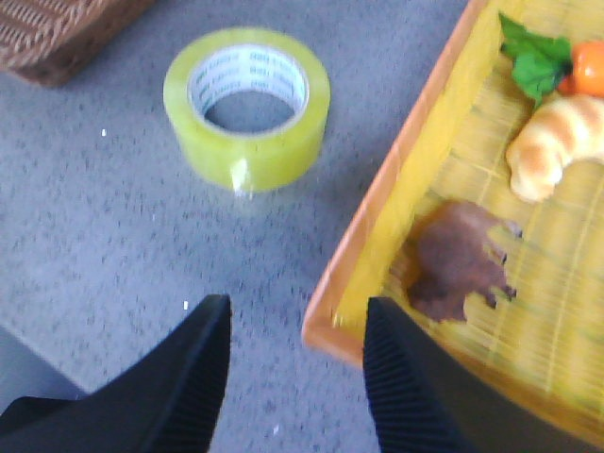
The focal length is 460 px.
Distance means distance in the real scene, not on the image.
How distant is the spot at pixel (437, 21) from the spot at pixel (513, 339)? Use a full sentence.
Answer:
Measured in 3D, the distance from the spot at pixel (513, 339) to the spot at pixel (437, 21) is 0.272 metres.
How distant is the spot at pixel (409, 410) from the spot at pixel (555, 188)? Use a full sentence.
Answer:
Measured in 3D, the distance from the spot at pixel (555, 188) to the spot at pixel (409, 410) is 0.301 metres.
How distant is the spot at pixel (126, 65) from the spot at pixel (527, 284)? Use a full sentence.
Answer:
Measured in 3D, the distance from the spot at pixel (527, 284) to the spot at pixel (126, 65) is 0.333 metres.
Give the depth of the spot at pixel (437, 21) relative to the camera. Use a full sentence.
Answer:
The camera sees the spot at pixel (437, 21) at a depth of 0.405 metres.
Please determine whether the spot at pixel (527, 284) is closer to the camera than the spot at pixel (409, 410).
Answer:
No.
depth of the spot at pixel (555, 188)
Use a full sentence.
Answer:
The z-distance from the camera to the spot at pixel (555, 188) is 0.333 metres.
